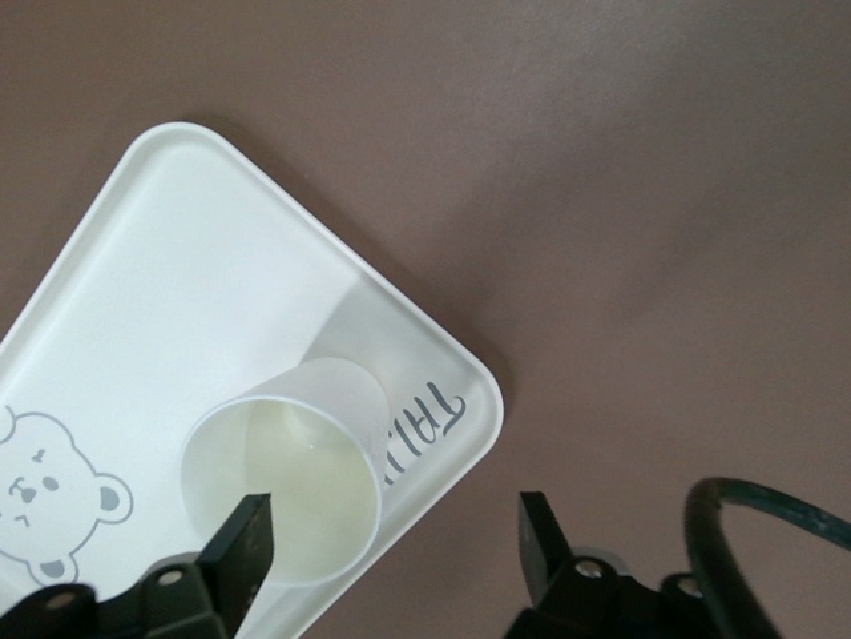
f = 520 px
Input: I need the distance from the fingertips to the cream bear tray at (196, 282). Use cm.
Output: 16.2 centimetres
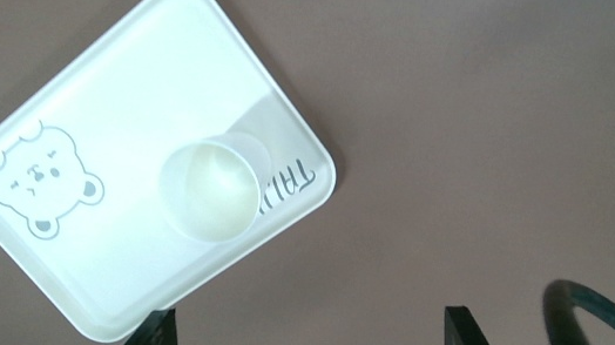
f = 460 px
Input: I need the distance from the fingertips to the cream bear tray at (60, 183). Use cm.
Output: 35.7 centimetres
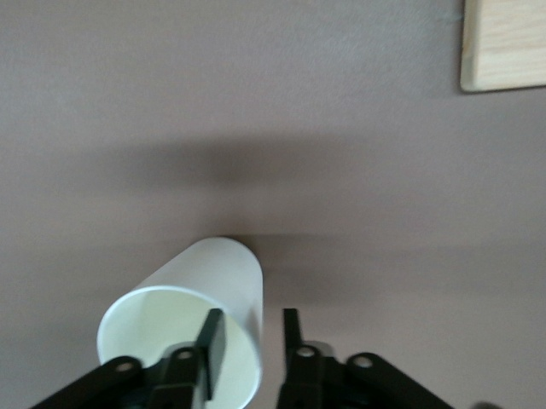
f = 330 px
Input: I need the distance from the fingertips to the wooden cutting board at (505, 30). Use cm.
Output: 19.1 centimetres
